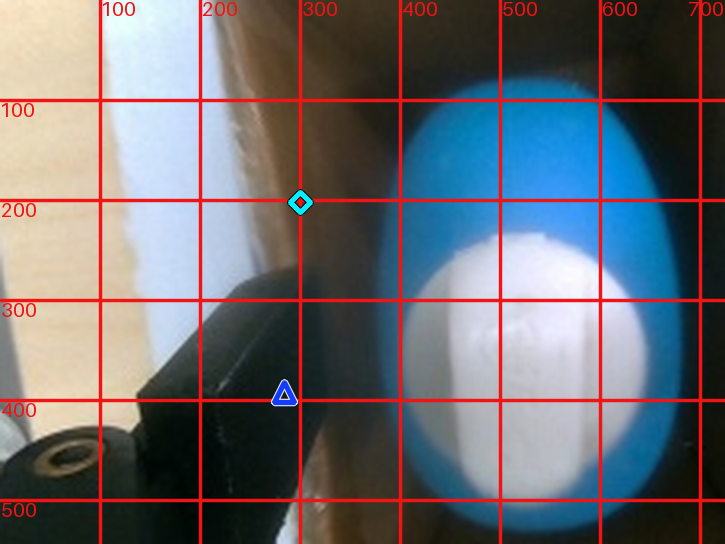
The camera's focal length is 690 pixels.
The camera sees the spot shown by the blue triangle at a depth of four inches.
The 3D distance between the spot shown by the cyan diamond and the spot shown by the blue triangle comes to two inches.
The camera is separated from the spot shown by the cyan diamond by five inches.
